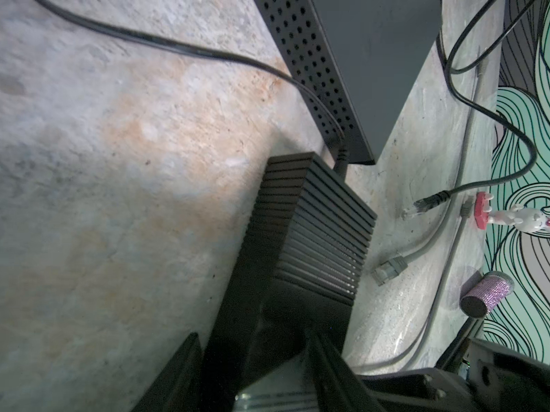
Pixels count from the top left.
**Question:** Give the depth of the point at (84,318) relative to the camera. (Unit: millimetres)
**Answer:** It's 67 millimetres away.

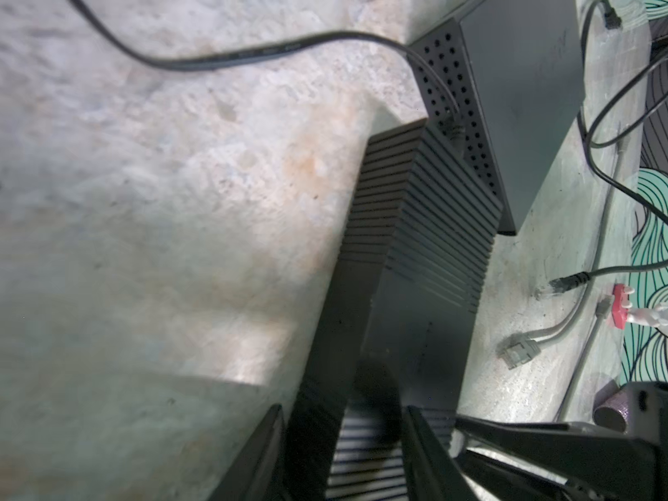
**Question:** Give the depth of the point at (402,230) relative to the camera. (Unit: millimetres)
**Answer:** It's 94 millimetres away.

